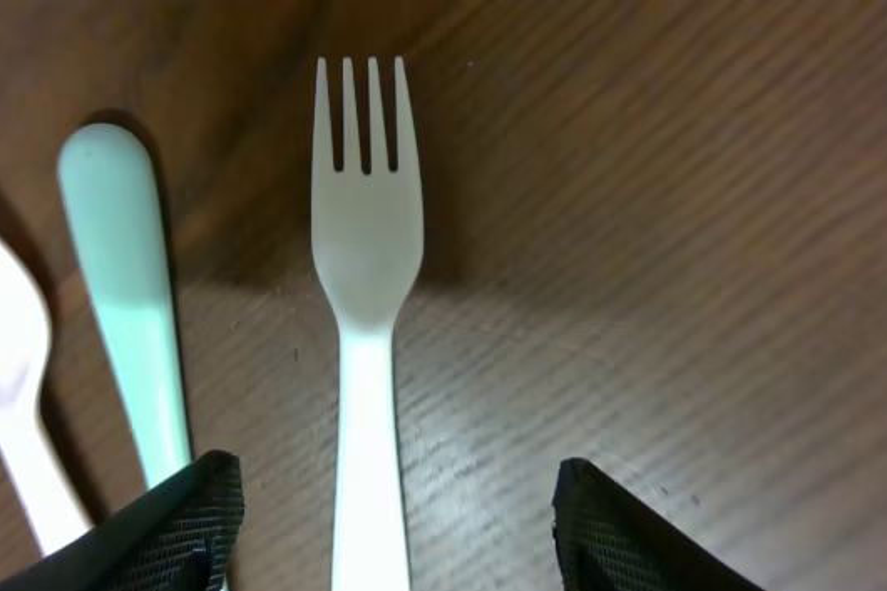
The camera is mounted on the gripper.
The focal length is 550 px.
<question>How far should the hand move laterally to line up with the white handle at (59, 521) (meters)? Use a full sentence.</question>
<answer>Measured sideways from the fingers, the position of the white handle at (59, 521) is 0.095 meters to the left.</answer>
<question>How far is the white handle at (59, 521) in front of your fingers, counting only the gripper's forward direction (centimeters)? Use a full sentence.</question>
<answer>For the fingertips to be even with the white handle at (59, 521), the arm must advance 3.9 centimeters.</answer>
